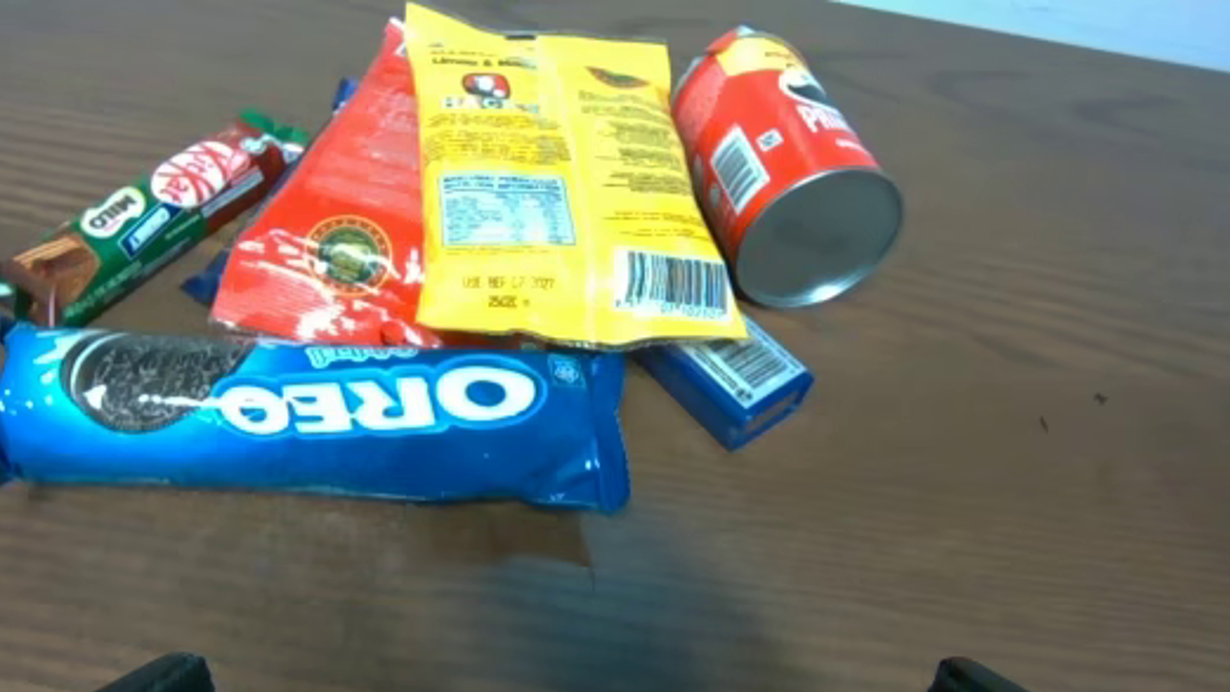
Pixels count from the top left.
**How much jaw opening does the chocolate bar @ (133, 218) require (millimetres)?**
30

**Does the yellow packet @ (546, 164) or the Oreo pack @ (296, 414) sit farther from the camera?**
yellow packet

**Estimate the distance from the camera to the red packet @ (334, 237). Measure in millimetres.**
261

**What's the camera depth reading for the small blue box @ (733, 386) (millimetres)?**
263

